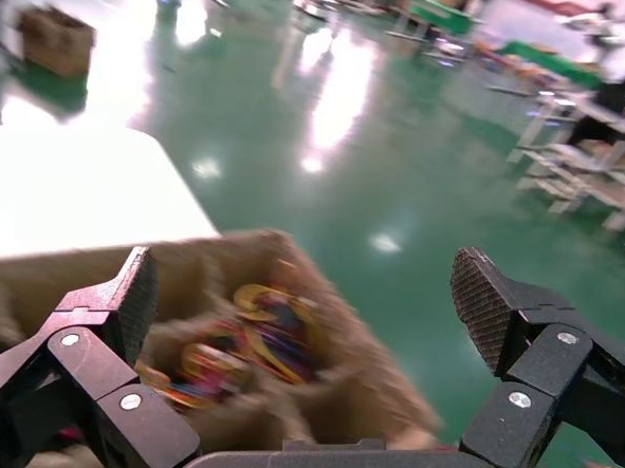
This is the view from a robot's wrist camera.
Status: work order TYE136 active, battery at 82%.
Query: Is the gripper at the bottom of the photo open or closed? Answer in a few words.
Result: It is open.
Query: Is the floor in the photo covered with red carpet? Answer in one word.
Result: No
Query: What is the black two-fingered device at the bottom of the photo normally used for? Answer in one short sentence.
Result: It is used for gripping and picking up objects.
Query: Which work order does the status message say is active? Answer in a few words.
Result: TYE136
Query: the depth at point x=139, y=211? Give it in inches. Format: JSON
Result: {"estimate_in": 32.6}
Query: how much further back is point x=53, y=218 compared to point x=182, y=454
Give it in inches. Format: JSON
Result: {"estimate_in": 26.2}
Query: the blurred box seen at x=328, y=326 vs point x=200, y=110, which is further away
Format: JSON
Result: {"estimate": "point x=200, y=110"}
